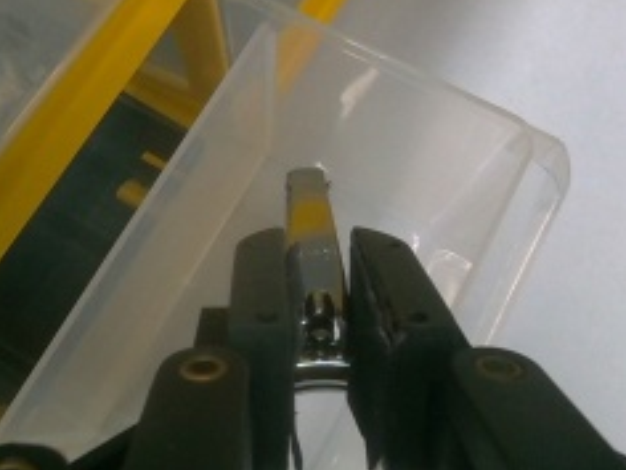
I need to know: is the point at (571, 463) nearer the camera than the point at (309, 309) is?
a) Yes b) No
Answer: a
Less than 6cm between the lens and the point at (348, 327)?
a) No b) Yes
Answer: a
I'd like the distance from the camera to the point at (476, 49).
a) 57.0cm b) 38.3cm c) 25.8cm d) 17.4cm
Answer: c
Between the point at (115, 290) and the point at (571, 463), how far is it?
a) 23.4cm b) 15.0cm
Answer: b
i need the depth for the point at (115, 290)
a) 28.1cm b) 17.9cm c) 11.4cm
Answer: b
